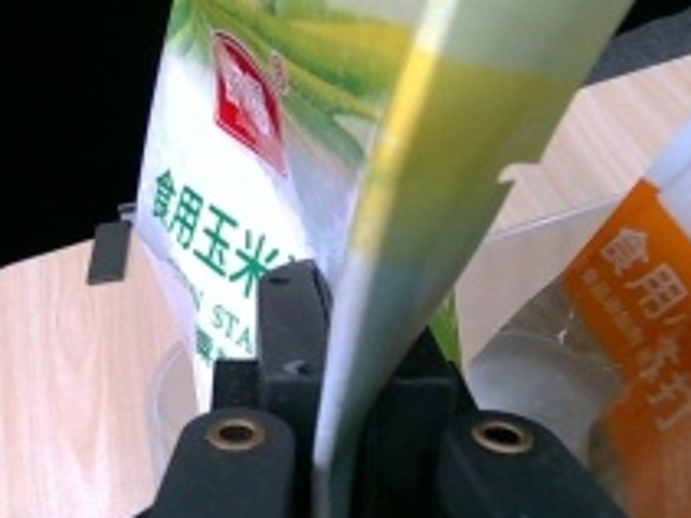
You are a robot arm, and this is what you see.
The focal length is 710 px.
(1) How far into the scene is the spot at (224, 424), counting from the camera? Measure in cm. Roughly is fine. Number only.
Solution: 7
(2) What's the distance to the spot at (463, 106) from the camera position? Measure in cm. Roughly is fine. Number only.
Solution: 7
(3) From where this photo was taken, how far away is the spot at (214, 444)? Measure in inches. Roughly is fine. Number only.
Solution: 3
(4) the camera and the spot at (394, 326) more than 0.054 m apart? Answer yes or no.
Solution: Yes.
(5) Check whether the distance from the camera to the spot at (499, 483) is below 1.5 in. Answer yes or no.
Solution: No.
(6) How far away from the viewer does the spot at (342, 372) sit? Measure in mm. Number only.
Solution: 76
